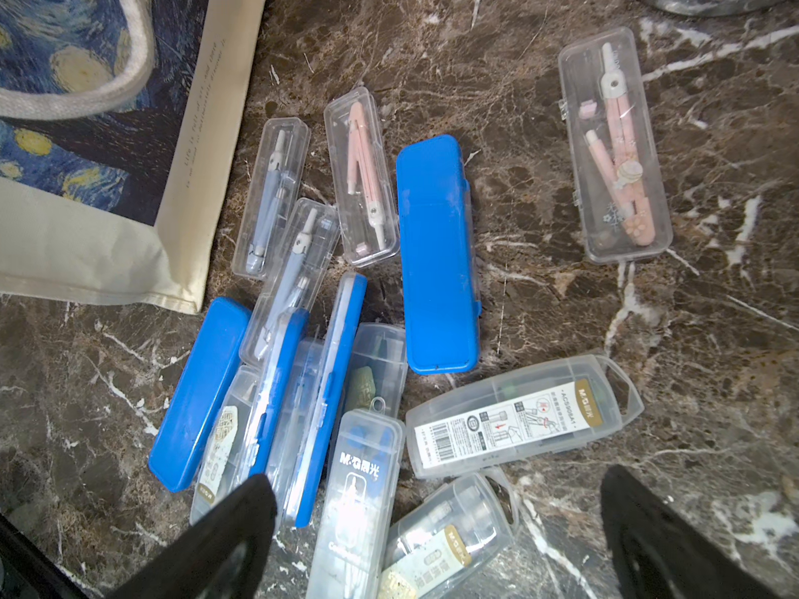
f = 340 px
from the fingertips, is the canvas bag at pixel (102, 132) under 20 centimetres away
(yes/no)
no

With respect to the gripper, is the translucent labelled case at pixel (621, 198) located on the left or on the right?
Right, that's it.

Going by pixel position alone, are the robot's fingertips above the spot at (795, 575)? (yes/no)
Yes.

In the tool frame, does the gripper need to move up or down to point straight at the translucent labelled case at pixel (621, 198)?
Shift up.

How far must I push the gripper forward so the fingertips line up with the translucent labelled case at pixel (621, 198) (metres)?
About 0.140 metres, forward only.

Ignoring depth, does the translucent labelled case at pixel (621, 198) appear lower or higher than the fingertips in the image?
The translucent labelled case at pixel (621, 198) is higher in the image.

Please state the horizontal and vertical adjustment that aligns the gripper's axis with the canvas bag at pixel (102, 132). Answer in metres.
The gripper should go 0.236 metres left and 0.080 metres up.

